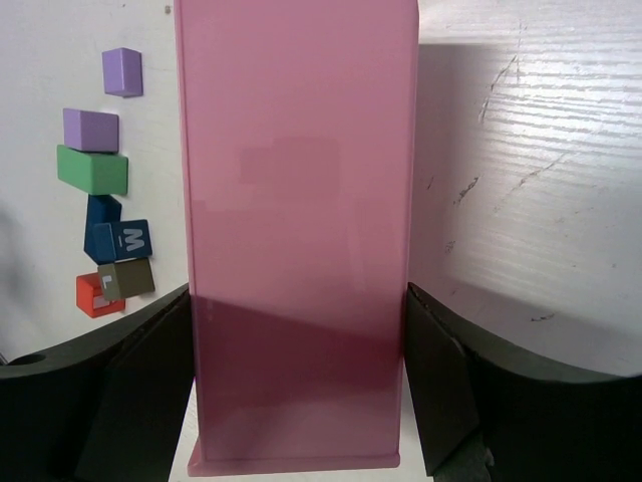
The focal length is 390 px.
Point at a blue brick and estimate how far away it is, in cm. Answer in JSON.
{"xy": [123, 240], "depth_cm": 30.1}
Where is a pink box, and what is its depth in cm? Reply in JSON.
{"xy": [297, 87], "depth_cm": 11.4}
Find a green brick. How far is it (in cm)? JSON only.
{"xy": [96, 175], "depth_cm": 30.4}
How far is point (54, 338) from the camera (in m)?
0.476
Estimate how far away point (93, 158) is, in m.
0.299
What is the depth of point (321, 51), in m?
0.112
